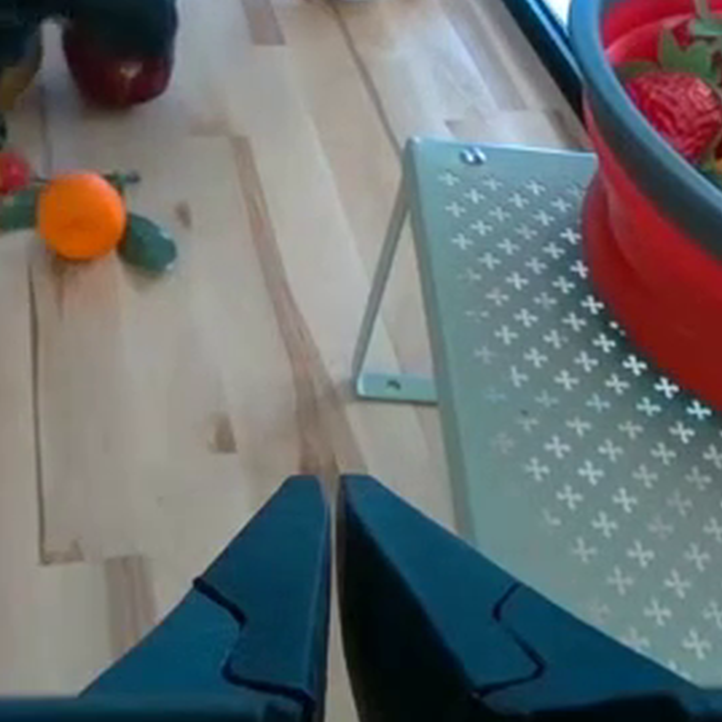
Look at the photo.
Does the orange fruit located at <84, 213> fit in 0.9 inches of space side to side? no
